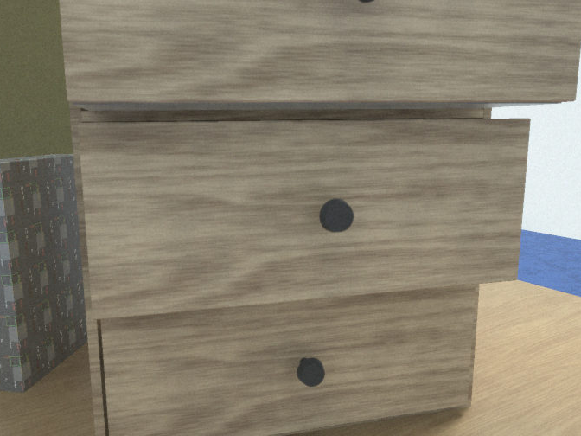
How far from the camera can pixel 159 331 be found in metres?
0.46

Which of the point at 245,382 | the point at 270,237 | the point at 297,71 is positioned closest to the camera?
the point at 297,71

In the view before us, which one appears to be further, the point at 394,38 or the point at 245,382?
the point at 245,382

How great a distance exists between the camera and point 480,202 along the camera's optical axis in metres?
0.47

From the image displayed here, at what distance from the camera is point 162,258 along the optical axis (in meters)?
0.39

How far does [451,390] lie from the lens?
56.8 centimetres

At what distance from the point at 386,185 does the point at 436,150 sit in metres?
0.05

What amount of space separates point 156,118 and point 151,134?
0.239ft

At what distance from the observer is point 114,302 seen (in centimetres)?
38.3

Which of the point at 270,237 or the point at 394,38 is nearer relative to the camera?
the point at 394,38

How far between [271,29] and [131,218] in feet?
0.57

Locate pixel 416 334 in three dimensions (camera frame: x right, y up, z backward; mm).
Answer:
(134, -125, -541)

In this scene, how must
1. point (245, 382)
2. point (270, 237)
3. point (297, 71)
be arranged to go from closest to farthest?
point (297, 71)
point (270, 237)
point (245, 382)

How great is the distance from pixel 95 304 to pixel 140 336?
87 mm

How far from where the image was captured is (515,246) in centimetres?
48.5

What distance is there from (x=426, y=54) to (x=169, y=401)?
1.256 feet

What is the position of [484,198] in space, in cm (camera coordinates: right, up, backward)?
(17.6, 1.8, -46.5)

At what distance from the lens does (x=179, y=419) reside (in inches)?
18.87

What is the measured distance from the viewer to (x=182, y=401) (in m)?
0.48

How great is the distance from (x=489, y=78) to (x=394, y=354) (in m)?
0.29

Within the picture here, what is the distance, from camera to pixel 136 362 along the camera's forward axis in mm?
457

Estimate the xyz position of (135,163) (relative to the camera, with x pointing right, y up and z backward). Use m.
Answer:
(-0.118, 0.042, -0.370)
